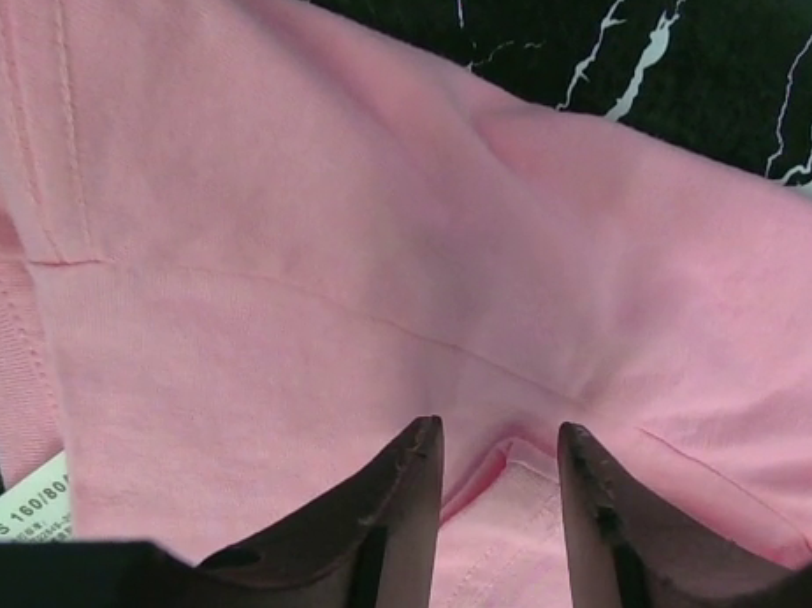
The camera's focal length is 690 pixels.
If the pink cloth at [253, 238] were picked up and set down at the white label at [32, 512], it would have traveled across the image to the left.
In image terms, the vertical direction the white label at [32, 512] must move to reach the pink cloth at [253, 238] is up.
